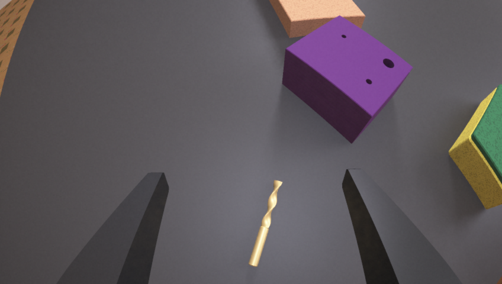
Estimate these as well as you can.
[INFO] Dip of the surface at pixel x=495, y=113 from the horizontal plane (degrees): 0
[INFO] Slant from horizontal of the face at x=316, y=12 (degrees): 0
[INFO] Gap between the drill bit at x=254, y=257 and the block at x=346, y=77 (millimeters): 63
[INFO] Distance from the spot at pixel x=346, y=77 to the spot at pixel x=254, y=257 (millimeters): 137
